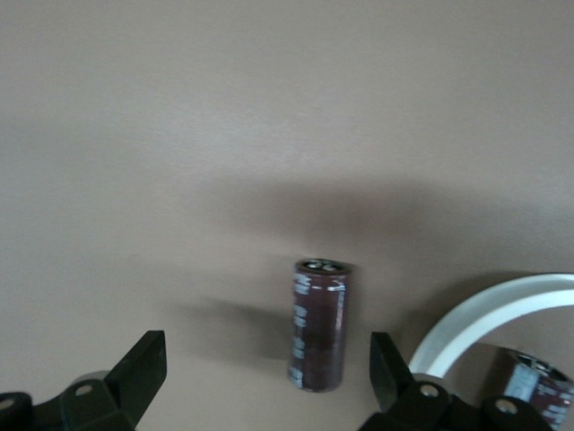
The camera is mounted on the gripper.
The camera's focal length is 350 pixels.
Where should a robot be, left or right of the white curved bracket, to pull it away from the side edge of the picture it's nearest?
Left.
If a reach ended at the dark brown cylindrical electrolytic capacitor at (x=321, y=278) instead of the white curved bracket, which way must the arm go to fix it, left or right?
Right.
